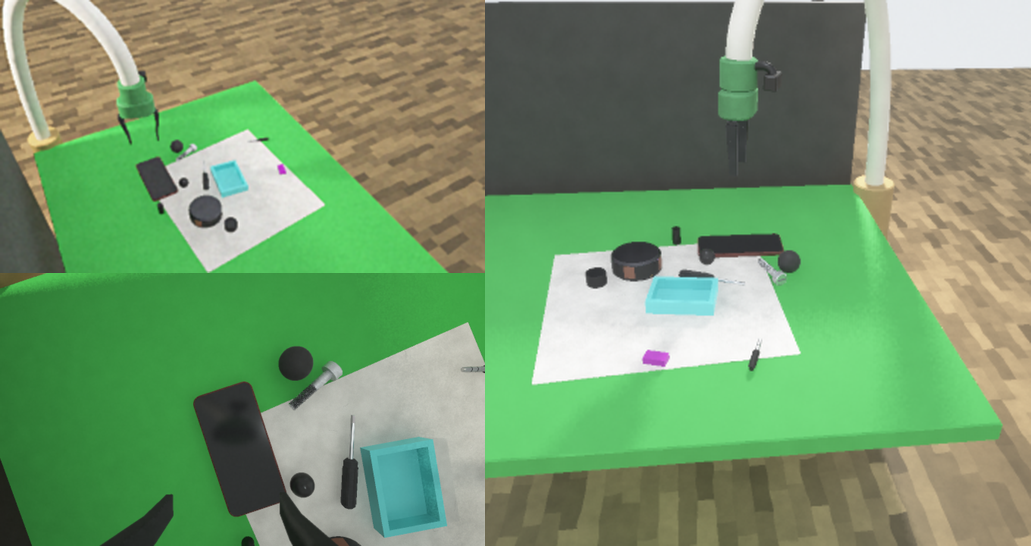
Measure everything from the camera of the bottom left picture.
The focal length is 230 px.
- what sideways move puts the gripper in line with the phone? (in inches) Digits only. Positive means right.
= 0.3
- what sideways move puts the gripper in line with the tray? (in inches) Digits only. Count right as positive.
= 8.4
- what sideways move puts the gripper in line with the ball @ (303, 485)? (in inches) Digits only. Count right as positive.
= 3.1
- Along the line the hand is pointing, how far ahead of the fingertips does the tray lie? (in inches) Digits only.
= 5.9
